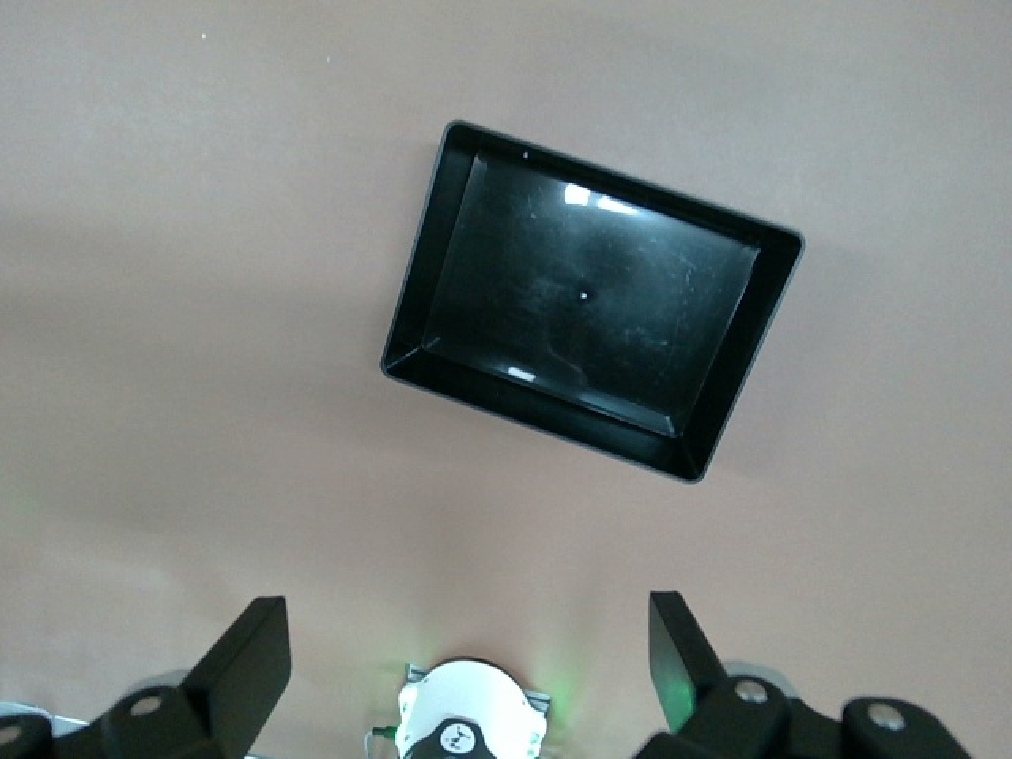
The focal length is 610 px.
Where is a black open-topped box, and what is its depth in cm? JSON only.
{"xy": [589, 304], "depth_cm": 64.1}
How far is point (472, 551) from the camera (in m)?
0.728
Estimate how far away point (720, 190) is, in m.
0.596
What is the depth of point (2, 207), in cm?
71.7
